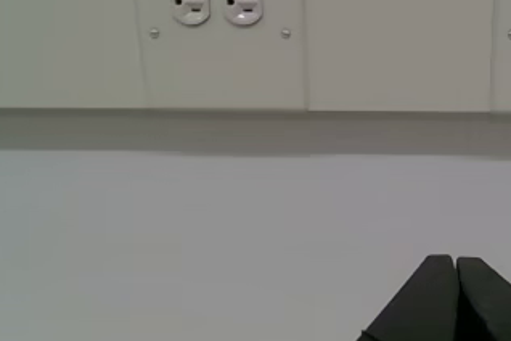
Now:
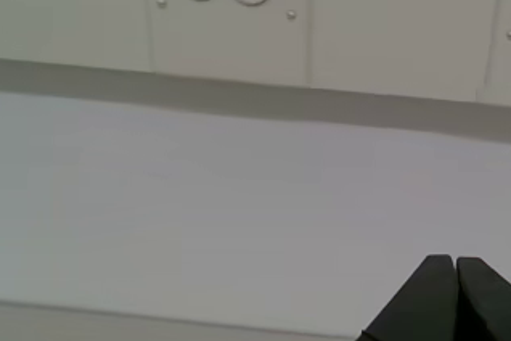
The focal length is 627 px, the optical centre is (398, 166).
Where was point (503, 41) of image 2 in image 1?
[505, 41]
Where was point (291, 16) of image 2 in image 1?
[286, 35]
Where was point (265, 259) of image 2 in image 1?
[274, 312]
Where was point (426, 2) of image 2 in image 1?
[422, 8]
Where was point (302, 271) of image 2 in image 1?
[314, 321]
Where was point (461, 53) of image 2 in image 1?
[463, 58]
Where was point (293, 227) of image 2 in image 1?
[301, 272]
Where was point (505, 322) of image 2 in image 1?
on the gripper
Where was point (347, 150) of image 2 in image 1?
[353, 181]
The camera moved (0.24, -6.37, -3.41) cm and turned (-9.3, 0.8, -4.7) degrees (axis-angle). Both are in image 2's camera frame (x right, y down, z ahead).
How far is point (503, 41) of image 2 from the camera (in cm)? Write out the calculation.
In image 1: (505, 41)
Lens distortion: small
With the camera's turn undone = (505, 41) rotated by (9.3, -0.8, 4.7) degrees = (515, -59)
Disparity in y = -59 - 41 = -100 px
Pixels from centre = -59 - 166 = -225 px
Depth = (focal length * move down - pixels from centre * move ahead) / disparity = (627 * (-6.37) - (-225) * (-3.41)) / (-100) = (-3993.99 - 767.25) / (-100) = -4761.24 / (-100) = 47.6 cm
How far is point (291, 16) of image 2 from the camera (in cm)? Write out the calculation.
In image 1: (286, 35)
Lens distortion: small
With the camera's turn undone = (286, 35) rotated by (9.3, -0.8, 4.7) degrees = (287, -86)
Disparity in y = -86 - 16 = -102 px
Pixels from centre = -86 - 166 = -252 px
Depth = (focal length * move down - pixels from centre * move ahead) / disparity = (627 * (-6.37) - (-252) * (-3.41)) / (-102) = (-3993.99 - 859.32) / (-102) = -4853.31 / (-102) = 47.6 cm
